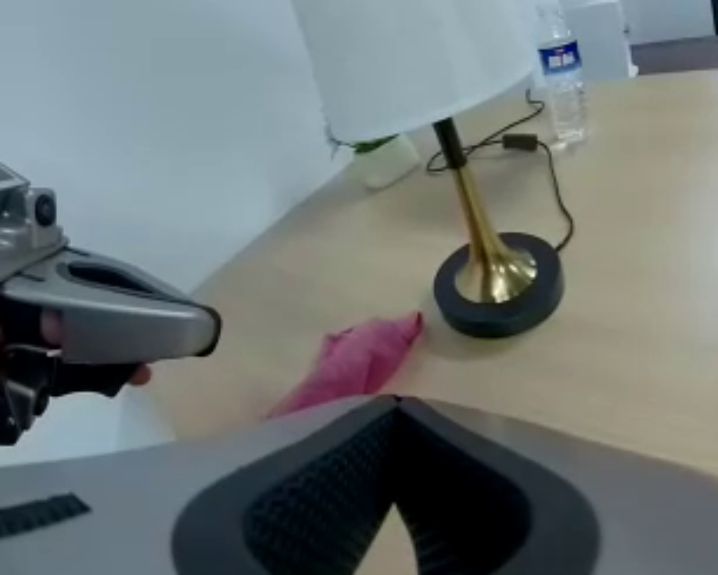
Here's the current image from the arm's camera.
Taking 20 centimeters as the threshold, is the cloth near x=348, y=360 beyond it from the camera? yes
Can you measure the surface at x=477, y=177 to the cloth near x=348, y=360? Best guess: 40.2 centimeters.
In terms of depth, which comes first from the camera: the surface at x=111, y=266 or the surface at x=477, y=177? It looks like the surface at x=111, y=266 is nearer.
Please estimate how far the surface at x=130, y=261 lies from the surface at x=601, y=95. approx 102.6 centimeters
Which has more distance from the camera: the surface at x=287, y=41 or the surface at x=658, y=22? It's the surface at x=658, y=22.
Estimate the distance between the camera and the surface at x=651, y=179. I'd estimate 34.2 centimeters.
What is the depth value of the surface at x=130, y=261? 63.2 centimeters or so.
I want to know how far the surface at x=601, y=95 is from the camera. Looks like 56.5 centimeters.
